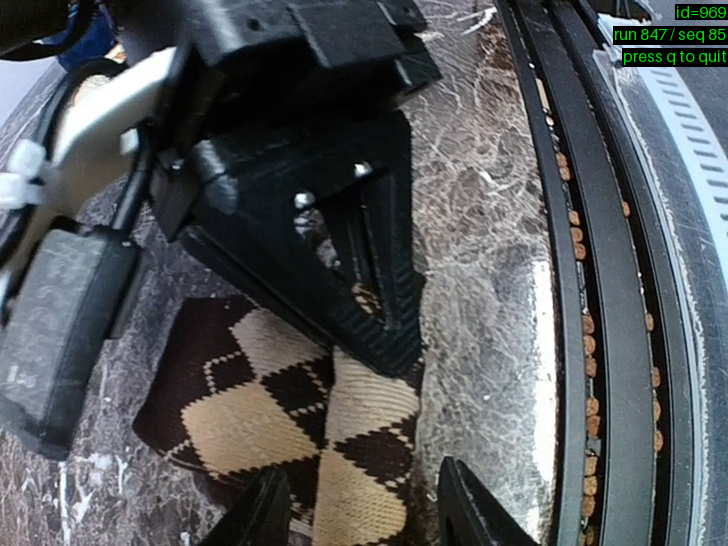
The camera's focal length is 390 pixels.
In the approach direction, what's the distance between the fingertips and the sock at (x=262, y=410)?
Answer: 32 millimetres
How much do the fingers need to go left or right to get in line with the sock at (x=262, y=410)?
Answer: Left 33 millimetres
